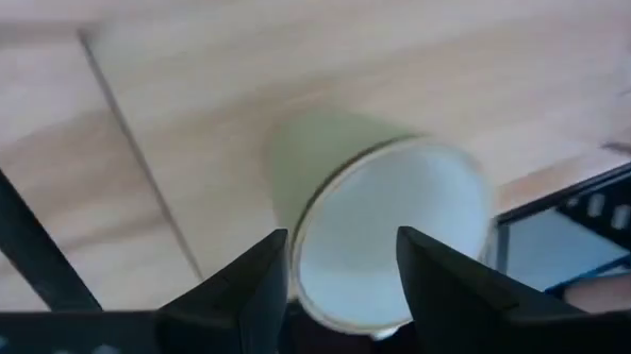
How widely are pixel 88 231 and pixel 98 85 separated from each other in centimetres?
11.4

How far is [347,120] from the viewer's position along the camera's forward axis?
30.3 cm

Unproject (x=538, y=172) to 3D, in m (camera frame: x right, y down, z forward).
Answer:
(0.263, -0.005, 0.407)

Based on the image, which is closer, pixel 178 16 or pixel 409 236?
pixel 409 236

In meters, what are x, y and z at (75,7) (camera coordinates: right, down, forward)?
(-0.150, -0.105, 0.211)

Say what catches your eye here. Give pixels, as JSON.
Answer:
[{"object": "mug", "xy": [393, 243]}]

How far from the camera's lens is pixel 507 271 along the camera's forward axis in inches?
18.24

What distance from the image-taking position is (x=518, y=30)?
0.324m

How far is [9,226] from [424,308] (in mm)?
296

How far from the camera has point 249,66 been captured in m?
0.259

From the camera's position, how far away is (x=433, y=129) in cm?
33.6

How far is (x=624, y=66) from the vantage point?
0.384 metres

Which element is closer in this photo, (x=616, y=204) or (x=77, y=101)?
(x=77, y=101)

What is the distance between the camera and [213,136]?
26.9cm

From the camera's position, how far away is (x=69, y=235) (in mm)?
261

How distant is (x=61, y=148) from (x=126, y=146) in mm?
41

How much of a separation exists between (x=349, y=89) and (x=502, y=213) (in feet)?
0.851

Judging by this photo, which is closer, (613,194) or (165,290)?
(165,290)
